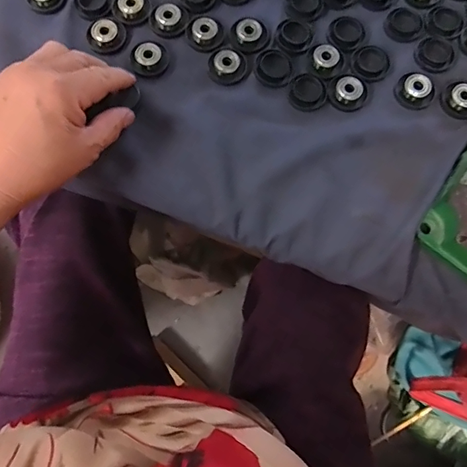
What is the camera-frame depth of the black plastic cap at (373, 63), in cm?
38.6
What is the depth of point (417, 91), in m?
0.373
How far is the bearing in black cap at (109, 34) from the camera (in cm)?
38.1
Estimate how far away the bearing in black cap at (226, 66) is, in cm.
38.0
